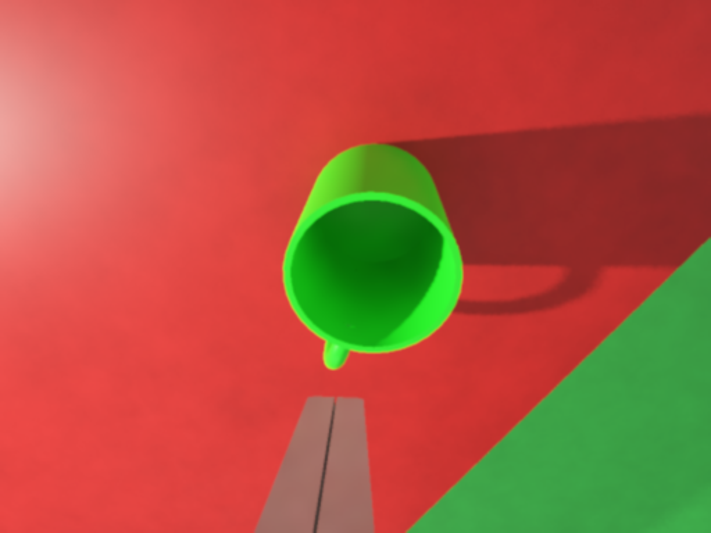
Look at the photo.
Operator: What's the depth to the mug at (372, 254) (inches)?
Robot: Close to 12.1 in.
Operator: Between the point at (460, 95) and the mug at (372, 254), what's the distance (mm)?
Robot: Close to 107 mm.
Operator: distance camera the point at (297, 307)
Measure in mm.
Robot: Close to 217 mm.
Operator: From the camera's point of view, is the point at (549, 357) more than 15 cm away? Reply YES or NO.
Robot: YES
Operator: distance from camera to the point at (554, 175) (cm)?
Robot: About 28.4 cm from the camera.
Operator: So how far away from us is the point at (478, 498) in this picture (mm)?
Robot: The camera is 1377 mm from the point at (478, 498).
